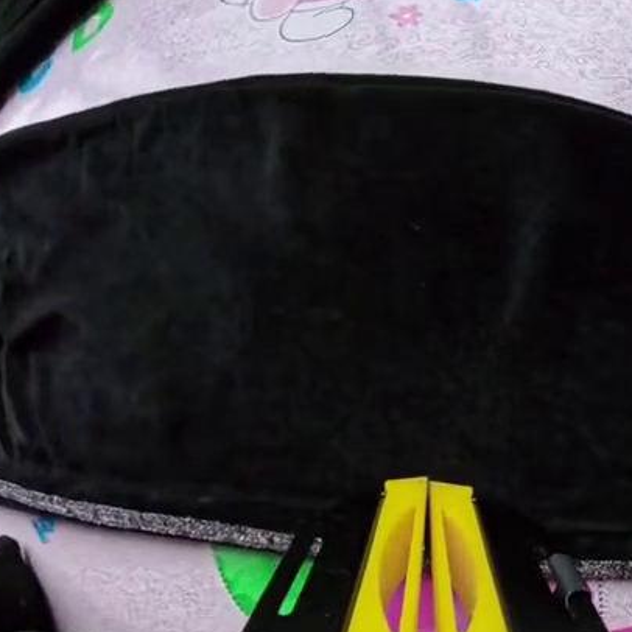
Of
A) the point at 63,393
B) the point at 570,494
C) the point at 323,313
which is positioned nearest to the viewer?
the point at 570,494

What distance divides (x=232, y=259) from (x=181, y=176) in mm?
68

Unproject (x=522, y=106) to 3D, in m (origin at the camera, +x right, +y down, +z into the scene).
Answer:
(0.092, -0.111, 0.198)

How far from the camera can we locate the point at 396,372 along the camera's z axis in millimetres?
205

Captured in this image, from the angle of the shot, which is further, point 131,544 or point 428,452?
point 131,544

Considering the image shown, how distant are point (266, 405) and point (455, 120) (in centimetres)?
17.1

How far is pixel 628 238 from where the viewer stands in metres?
0.173

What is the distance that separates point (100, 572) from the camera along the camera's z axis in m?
0.279

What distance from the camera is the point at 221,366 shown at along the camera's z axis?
24.0 centimetres

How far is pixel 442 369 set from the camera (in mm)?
197

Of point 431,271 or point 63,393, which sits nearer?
point 431,271

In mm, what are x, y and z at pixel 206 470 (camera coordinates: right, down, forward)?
(-65, 83, 238)

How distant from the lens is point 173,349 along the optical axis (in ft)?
0.829

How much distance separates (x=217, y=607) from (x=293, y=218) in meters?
0.236

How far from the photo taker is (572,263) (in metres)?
0.181

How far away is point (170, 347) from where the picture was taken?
254 millimetres

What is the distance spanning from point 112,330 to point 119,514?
117 mm

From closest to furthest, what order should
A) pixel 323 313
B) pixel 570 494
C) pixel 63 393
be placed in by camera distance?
pixel 570 494 → pixel 323 313 → pixel 63 393

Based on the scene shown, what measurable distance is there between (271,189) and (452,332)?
121mm

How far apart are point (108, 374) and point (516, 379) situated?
0.787 ft

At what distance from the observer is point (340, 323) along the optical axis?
0.714ft

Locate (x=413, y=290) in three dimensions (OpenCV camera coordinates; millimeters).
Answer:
(45, -13, 206)

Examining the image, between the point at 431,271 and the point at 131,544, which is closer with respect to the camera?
the point at 431,271
